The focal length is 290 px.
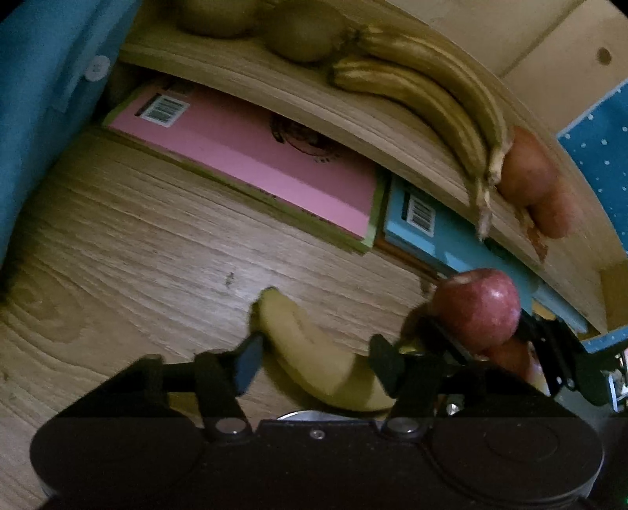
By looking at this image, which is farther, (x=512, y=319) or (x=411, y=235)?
(x=411, y=235)

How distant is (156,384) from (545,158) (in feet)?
0.971

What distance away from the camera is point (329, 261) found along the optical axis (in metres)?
0.205

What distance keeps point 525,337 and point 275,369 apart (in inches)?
7.16

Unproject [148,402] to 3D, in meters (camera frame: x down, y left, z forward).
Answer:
(0.034, 0.044, 0.062)

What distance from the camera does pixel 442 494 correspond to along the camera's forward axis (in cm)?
3.7

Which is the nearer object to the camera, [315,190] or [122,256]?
[122,256]

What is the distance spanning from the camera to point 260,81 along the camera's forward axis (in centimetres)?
15.6

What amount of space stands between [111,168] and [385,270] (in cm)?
21.8

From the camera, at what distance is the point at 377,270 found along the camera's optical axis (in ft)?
0.720

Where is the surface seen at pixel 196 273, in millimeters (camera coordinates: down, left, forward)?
(2, 71, 165)

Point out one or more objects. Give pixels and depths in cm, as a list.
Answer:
- yellow banana (314, 353): 15.2 cm
- wooden table (137, 255): 15.2 cm

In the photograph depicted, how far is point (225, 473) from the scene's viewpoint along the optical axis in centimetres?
4.4

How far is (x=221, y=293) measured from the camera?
16.7 cm

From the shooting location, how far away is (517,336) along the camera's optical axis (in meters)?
0.185

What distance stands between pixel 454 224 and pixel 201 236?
208mm

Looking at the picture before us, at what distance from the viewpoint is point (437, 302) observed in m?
0.176

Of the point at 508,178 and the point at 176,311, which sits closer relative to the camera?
the point at 176,311
